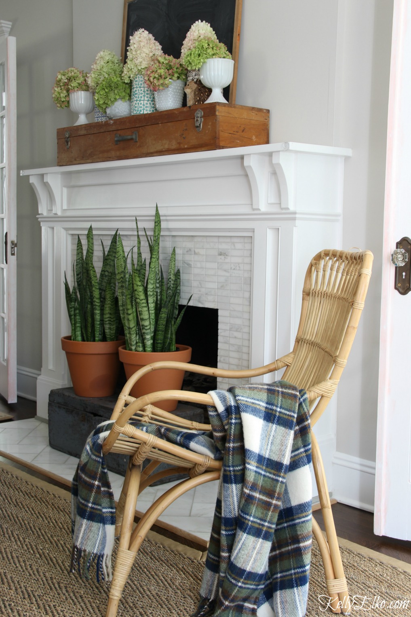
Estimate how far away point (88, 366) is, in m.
2.93
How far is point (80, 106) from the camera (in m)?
3.22
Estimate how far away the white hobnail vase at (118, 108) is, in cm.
298.0
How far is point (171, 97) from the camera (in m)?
2.75
